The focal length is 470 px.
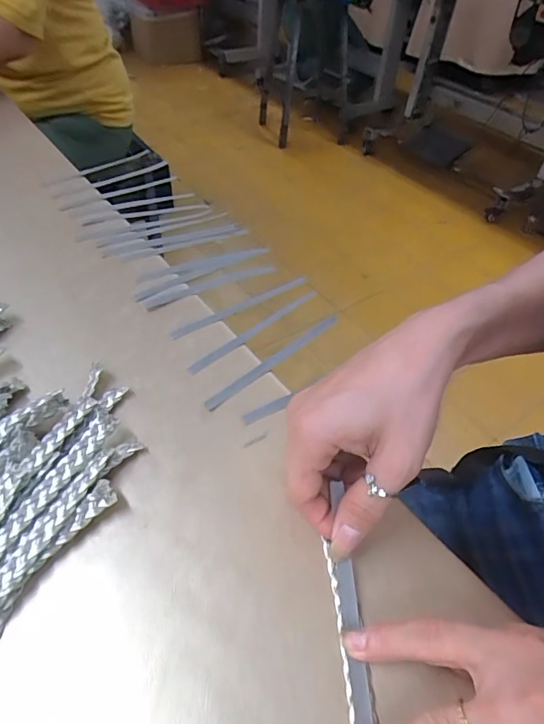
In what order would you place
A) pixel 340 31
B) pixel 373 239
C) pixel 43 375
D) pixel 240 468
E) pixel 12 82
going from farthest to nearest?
1. pixel 340 31
2. pixel 373 239
3. pixel 12 82
4. pixel 43 375
5. pixel 240 468

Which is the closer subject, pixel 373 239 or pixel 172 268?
pixel 172 268

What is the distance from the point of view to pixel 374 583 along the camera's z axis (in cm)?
25.6

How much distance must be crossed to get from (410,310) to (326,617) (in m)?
1.544

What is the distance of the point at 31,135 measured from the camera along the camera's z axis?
581 millimetres

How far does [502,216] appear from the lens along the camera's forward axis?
6.262 feet

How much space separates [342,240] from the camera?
179.9 centimetres

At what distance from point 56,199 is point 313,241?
52.55 inches

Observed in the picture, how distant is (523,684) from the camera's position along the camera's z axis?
188 millimetres

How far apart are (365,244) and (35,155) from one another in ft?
4.719

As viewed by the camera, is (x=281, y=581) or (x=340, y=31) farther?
(x=340, y=31)

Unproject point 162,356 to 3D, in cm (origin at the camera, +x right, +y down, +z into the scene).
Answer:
(-8.1, -0.4, 35.1)

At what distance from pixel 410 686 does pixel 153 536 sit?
0.148 meters

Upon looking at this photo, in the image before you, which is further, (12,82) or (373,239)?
(373,239)

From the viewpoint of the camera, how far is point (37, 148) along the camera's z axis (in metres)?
0.564

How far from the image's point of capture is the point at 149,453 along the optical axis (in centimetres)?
29.9

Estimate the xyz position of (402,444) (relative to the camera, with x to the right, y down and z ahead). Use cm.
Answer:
(6.5, 4.1, 23.5)

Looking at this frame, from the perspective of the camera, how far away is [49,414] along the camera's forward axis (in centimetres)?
29.9

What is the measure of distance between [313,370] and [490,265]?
95.2 cm

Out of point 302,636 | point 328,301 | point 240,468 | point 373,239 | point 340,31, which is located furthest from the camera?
point 340,31

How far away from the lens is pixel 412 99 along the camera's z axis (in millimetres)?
2247

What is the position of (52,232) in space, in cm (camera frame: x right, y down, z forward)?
(-20.6, -12.2, 44.5)

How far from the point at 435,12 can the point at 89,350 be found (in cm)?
218.8
